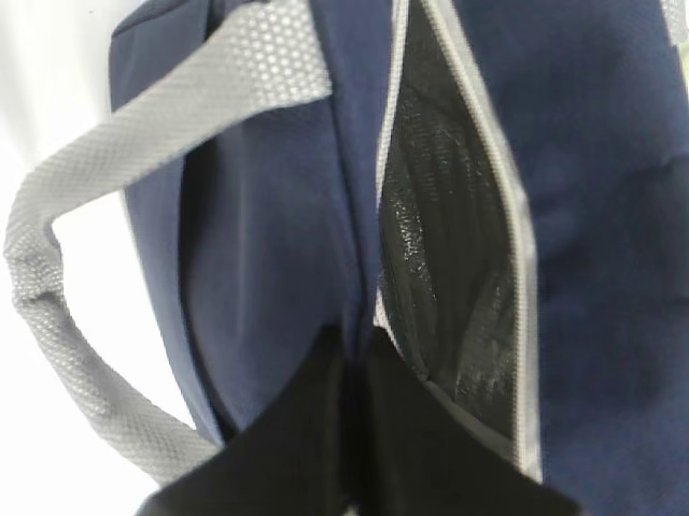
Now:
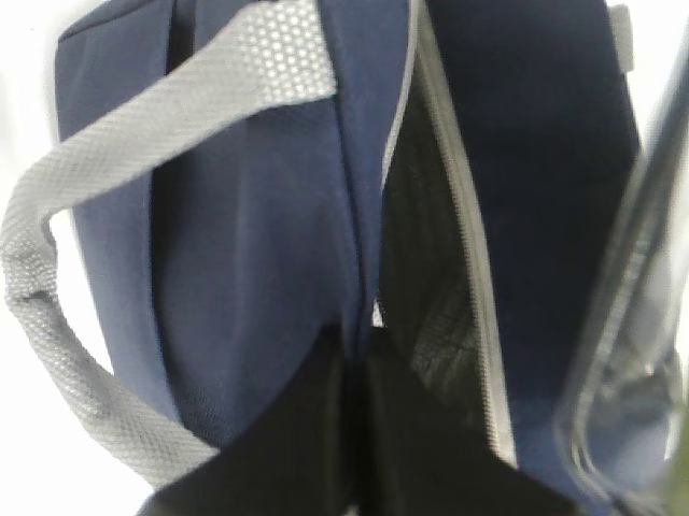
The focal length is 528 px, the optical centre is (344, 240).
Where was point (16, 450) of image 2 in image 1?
[70, 426]
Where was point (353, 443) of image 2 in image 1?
on the gripper
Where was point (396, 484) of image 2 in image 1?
on the gripper
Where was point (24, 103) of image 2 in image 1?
[76, 91]
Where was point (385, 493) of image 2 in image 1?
on the gripper
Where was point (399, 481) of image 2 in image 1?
on the gripper
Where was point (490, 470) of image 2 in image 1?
on the gripper
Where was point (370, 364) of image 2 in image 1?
on the gripper
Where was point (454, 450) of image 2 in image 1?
on the gripper
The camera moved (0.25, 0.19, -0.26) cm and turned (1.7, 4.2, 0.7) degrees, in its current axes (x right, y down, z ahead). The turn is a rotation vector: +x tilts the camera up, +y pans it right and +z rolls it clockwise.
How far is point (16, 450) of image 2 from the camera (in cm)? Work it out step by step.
Same point in image 1: (70, 426)
Lens distortion: small
With the camera's turn undone = (70, 426) rotated by (-1.7, -4.2, -0.7) degrees = (18, 456)
Shift in y = 456 − 450 = 6 px, too small to triangulate
Depth ≈ 28.7 cm
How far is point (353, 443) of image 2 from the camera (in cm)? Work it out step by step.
Same point in image 1: it moves with the camera, so can't triangulate
Depth ≈ 10.3 cm
